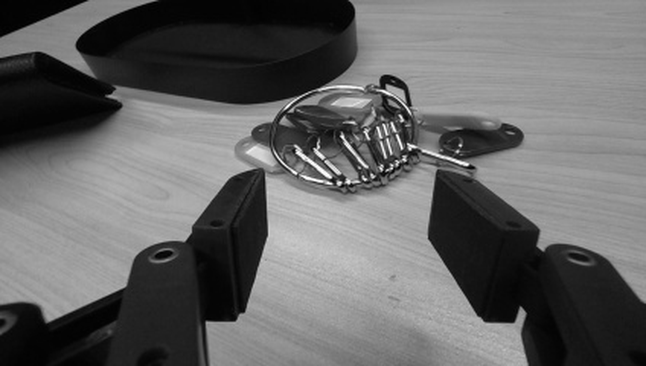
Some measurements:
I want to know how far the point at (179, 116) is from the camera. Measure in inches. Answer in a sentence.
Judging by eye, the point at (179, 116) is 10.1 inches from the camera.
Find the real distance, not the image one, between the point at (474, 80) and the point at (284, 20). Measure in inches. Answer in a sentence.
The distance of the point at (474, 80) from the point at (284, 20) is about 8.7 inches.
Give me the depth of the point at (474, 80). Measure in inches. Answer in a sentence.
The camera sees the point at (474, 80) at a depth of 9.3 inches.
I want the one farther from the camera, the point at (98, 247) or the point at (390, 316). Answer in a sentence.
Of the point at (98, 247) and the point at (390, 316), the one with the larger depth is the point at (98, 247).
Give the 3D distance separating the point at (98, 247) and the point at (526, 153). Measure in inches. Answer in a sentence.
Between the point at (98, 247) and the point at (526, 153), the distance is 9.2 inches.
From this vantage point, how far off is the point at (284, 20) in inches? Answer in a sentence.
Looking through the camera, the point at (284, 20) is about 14.2 inches away.
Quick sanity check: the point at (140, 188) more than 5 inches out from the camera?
Yes
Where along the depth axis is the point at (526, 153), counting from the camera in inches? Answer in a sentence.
The point at (526, 153) has a depth from the camera of 7.0 inches.
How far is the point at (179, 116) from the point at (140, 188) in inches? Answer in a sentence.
A straight line from the point at (179, 116) to the point at (140, 188) would be 3.0 inches long.
